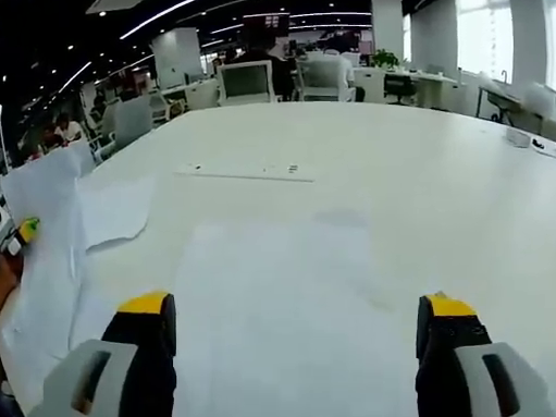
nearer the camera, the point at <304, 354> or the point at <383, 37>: the point at <304, 354>
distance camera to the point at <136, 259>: 25.7 cm
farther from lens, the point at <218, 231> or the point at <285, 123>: the point at <285, 123>
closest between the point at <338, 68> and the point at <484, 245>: the point at <484, 245>
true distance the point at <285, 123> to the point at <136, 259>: 51.8 cm
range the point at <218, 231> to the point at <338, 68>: 217.7 cm
